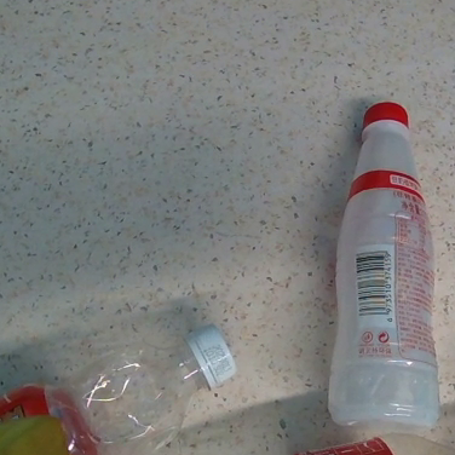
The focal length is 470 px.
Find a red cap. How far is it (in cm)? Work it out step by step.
Position in the image: (389, 109)
Edges: (364, 115), (406, 114)
Size in the image = √((406 - 364)² + (115 - 114)²) = 42 px
Physical size ≈ 2.8 cm
Depth = focal length · physical size / size in the image = 470 · 2.8 / 42 = 31.3 cm
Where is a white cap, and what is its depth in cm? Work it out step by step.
Position in the image: (208, 345)
Edges: (199, 328), (225, 380)
Size in the image = √((225 - 199)² + (380 - 328)²) = 58 px
Physical size ≈ 2.9 cm
Depth = focal length · physical size / size in the image = 470 · 2.9 / 58 = 23.5 cm
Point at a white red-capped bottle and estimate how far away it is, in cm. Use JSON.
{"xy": [382, 366], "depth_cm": 22.3}
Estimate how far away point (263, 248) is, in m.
0.30
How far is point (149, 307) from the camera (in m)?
0.28
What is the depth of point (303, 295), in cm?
29.2
